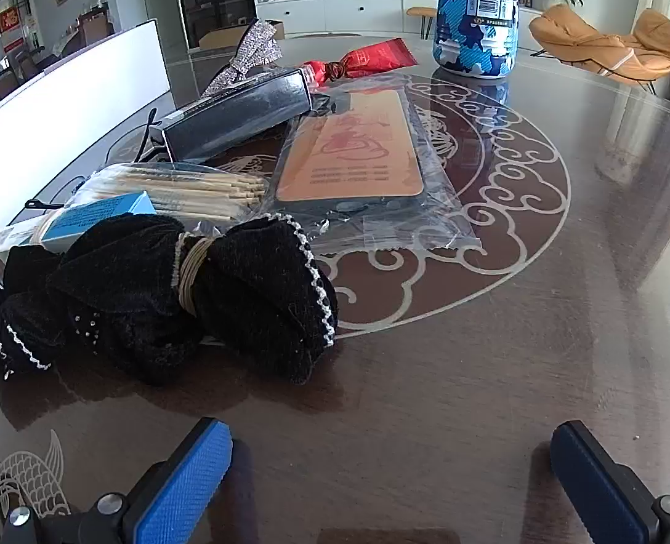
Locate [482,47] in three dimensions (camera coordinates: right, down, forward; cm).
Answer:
(12.9, -21.8, 29.3)

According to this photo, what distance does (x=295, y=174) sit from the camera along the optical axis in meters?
0.194

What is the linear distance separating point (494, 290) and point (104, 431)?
16.7 cm

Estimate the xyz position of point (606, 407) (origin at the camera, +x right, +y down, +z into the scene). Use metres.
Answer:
(0.096, 0.047, 0.103)

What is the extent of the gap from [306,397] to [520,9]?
287.5cm

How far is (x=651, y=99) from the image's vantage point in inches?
13.33

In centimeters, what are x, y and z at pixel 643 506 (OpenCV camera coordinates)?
(6.4, 4.9, 4.8)

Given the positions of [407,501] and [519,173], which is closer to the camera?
[407,501]

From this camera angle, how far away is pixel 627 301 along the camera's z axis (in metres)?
0.133

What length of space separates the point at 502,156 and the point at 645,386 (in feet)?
0.545

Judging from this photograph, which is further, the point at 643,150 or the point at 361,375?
the point at 643,150

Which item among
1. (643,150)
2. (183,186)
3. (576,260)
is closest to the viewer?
(576,260)

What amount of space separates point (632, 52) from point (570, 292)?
1755mm

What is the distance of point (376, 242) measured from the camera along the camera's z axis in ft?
0.558

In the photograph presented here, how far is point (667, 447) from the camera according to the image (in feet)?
0.281

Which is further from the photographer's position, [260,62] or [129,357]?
[260,62]

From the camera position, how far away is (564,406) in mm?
107

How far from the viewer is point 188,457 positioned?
0.085m

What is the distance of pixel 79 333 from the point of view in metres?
0.111

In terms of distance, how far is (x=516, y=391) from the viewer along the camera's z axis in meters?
0.114

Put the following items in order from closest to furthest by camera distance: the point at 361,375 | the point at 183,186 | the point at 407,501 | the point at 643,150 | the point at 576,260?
1. the point at 407,501
2. the point at 361,375
3. the point at 576,260
4. the point at 183,186
5. the point at 643,150

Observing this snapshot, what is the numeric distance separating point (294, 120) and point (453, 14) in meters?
0.199

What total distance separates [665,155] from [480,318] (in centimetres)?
28.2
